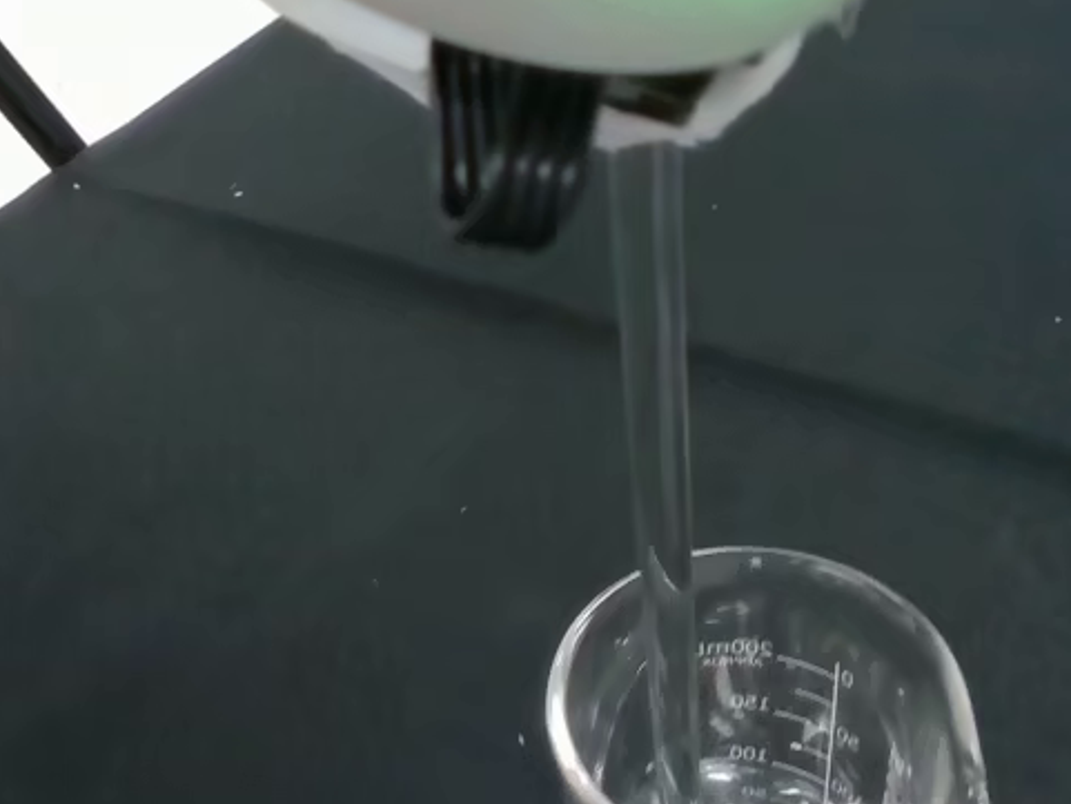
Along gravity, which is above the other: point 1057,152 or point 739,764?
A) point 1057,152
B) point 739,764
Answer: B)
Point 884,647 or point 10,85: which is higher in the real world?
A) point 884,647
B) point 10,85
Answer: A)
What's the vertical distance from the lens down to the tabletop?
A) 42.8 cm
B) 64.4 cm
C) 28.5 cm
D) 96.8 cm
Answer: C)
